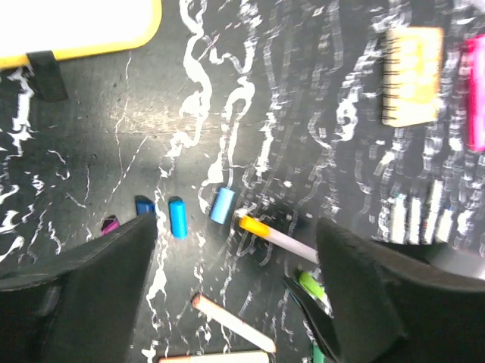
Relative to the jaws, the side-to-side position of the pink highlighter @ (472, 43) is 30.5 centimeters to the right.
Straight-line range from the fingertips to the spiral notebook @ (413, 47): 31.1 centimeters.
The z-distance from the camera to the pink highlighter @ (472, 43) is 38.2 centimeters.
